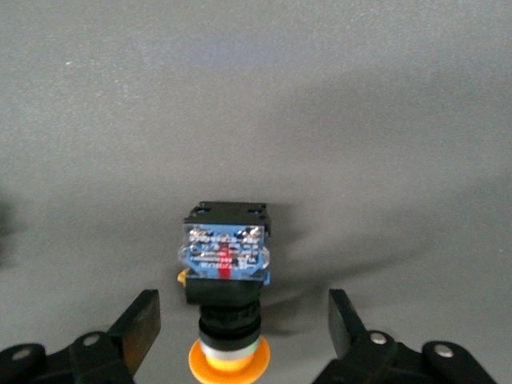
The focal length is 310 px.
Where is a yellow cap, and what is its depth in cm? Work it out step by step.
Location: (209, 370)
Edge pixels: (189, 363), (269, 359)
Apparent size = √((269 − 189)² + (363 − 359)²) = 80 px
True size ≈ 3.8 cm
Depth = focal length × true size ÷ apparent size = 310 × 3.8 ÷ 80 = 14.7 cm
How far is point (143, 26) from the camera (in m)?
0.128
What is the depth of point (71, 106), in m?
0.138
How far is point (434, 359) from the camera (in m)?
0.093
